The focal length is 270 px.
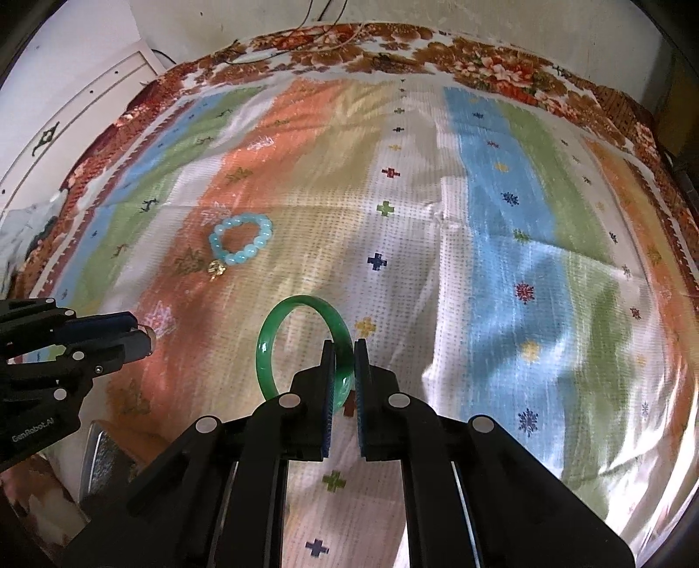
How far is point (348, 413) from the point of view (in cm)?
17.3

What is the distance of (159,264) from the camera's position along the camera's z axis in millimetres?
247

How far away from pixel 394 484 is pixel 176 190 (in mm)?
416

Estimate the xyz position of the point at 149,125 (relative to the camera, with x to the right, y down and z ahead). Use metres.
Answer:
(-0.541, -0.436, 0.476)

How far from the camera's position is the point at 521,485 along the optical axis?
0.142 ft

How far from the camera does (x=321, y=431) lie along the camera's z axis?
7.0 centimetres

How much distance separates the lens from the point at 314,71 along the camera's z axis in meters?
0.489

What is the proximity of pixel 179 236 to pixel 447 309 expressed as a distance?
11.49 inches

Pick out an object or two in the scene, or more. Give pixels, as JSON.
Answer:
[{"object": "green bangle", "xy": [280, 337]}]

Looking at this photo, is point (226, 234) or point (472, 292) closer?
point (472, 292)

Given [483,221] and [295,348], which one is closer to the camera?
[295,348]

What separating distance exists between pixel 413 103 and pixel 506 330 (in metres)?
0.391

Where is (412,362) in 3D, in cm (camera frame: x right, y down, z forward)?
(4.6, 5.5, 18.6)

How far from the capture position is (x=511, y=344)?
0.612ft

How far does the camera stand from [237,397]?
180mm

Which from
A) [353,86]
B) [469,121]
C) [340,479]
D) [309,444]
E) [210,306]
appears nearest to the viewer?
[309,444]

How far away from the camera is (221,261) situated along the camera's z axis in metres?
0.241

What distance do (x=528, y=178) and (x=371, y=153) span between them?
212 mm
